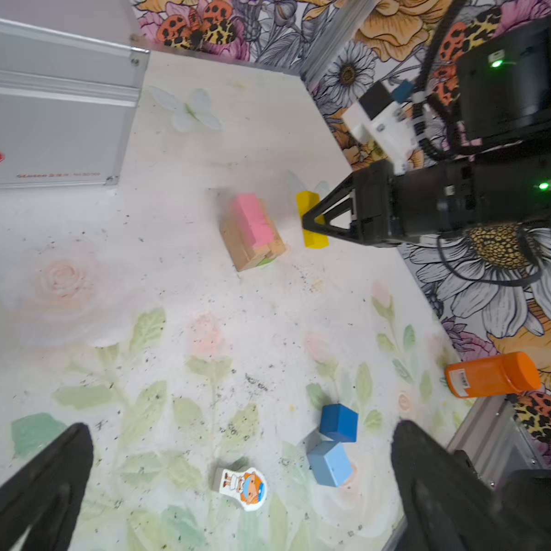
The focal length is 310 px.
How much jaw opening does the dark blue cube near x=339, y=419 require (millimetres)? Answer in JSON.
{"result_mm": 40}
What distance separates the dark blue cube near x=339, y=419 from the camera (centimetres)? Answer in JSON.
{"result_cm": 35.1}
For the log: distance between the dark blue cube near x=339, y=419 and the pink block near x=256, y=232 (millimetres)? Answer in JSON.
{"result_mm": 221}
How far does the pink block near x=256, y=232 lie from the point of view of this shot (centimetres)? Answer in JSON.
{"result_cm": 36.3}
